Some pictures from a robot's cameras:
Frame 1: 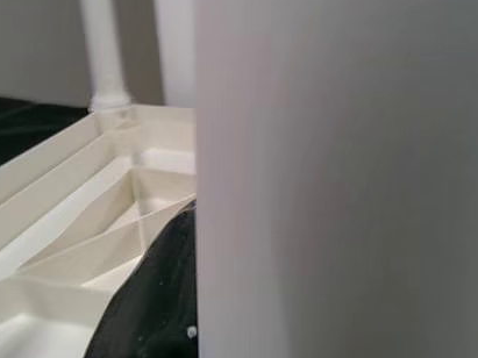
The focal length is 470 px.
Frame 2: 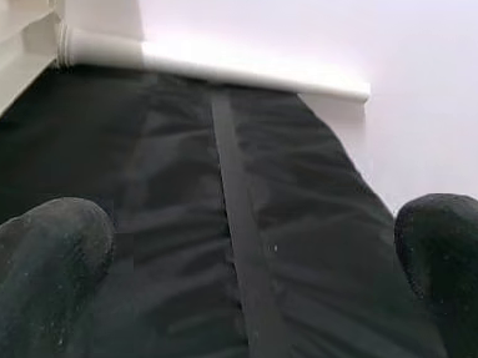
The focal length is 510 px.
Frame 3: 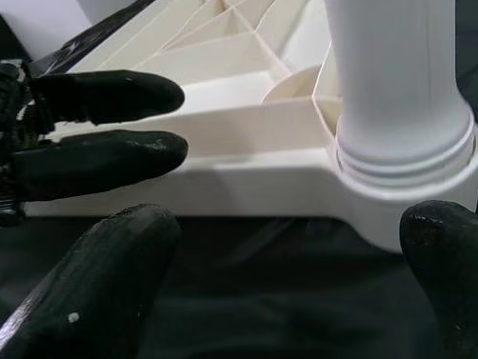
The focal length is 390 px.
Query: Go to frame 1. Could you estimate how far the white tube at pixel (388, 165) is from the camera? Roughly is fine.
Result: It's roughly 5 cm from the lens.
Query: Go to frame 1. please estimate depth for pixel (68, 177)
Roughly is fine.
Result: Roughly 48 cm from the viewpoint.
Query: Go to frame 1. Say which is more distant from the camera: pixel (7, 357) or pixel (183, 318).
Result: Farther: pixel (7, 357)
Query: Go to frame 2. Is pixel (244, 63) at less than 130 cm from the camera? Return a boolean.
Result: true
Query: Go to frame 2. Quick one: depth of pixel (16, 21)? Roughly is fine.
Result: It's roughly 42 cm from the lens.
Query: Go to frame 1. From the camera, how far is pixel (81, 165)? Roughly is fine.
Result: 50 cm, roughly.
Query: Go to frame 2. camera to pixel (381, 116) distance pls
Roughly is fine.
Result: Pixel (381, 116) sits about 56 cm away.
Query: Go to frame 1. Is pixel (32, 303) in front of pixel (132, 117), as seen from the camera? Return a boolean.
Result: true
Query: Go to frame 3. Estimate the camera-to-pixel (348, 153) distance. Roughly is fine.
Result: Approximately 14 cm.
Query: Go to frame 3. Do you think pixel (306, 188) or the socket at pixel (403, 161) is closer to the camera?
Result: I'd say the socket at pixel (403, 161).
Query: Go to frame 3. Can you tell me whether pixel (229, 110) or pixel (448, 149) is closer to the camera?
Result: Pixel (448, 149) is closest.
